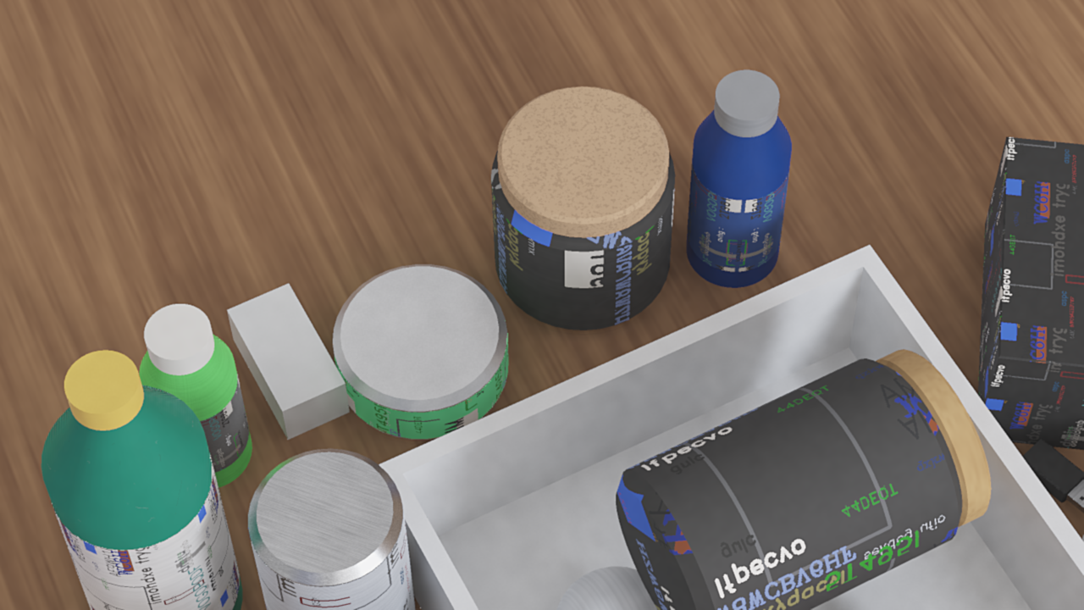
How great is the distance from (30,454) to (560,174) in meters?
0.292

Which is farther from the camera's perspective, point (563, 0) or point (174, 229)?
point (563, 0)

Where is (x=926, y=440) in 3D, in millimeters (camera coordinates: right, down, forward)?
(163, 57, 1040)

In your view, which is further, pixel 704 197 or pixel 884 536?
pixel 704 197

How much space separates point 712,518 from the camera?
102.0 centimetres

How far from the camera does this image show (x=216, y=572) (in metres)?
1.095

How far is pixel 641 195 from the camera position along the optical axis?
1.163 m

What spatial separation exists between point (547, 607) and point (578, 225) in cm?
17.9

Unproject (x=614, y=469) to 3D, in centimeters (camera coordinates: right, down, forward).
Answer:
(3.5, 8.0, 118.7)

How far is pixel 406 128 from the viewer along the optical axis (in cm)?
130.5

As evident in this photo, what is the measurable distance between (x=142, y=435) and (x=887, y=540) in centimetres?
31.6

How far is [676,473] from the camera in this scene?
103.5cm

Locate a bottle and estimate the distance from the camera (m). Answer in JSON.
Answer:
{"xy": [200, 383], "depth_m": 1.118}

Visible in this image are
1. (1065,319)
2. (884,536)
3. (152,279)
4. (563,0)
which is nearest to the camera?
(884,536)

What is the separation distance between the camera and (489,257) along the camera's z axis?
1259mm

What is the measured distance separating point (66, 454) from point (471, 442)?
19.1cm

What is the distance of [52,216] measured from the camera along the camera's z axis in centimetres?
127.6

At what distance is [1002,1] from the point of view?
4.426 ft
